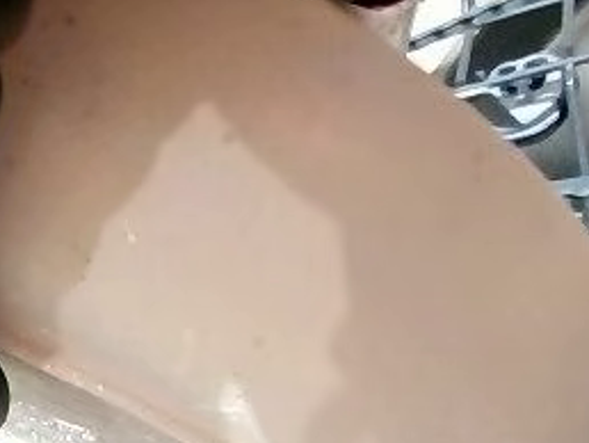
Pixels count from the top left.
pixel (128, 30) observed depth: 7.8 centimetres
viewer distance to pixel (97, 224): 8.4 centimetres
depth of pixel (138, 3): 7.7 centimetres
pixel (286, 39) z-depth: 8.3 centimetres
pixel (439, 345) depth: 10.2 centimetres
